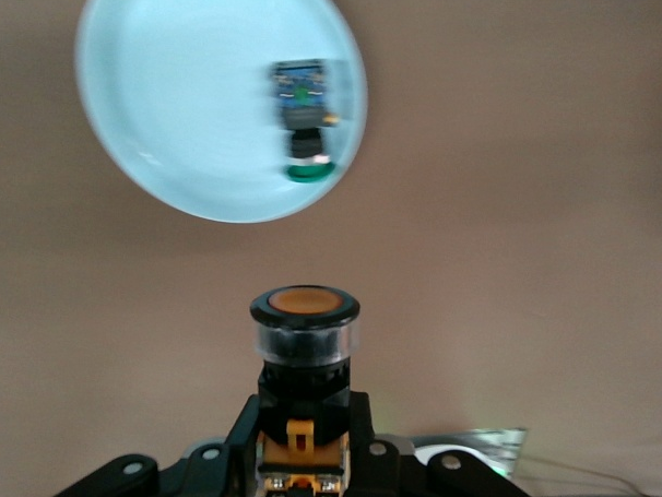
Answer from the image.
(1) Range to the orange switch at (306, 356), in centimetres? Use a full sentence.
Solution: The range from the camera to the orange switch at (306, 356) is 12.5 cm.
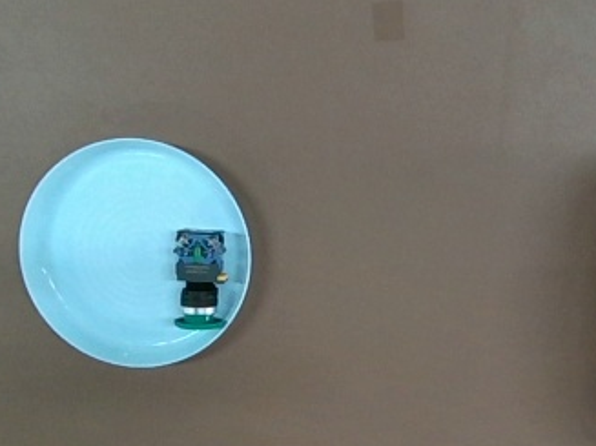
(2) Range to the component at (201, 277), in centimetres? Use a full sentence.
Solution: The range from the camera to the component at (201, 277) is 55.8 cm.
